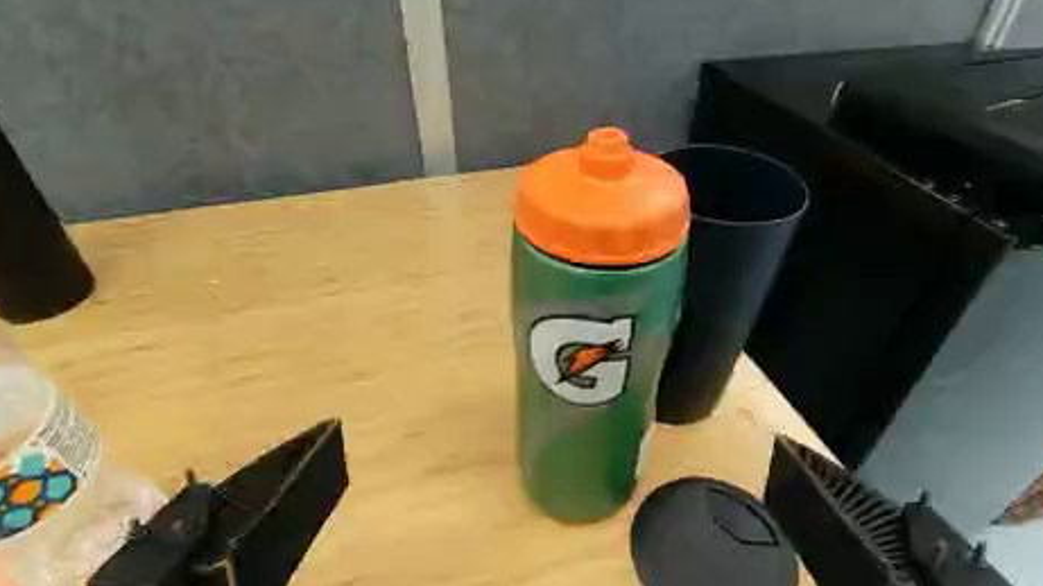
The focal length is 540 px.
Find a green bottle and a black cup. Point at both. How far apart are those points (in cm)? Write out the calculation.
Green bottle: pixel (602, 209), depth ≈ 18.9 cm
Black cup: pixel (747, 197), depth ≈ 32.2 cm
Gap in the image plane ≈ 10.4 cm
Depth gap = 32.2 - 18.9 = 13.3 cm
Distance = sqrt(gap in the image plane^2 + depth gap^2) = sqrt(10.4^2 + 13.3^2) = 16.9 cm
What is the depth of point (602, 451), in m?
0.263
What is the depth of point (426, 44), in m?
0.565
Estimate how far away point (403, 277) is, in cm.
47.8
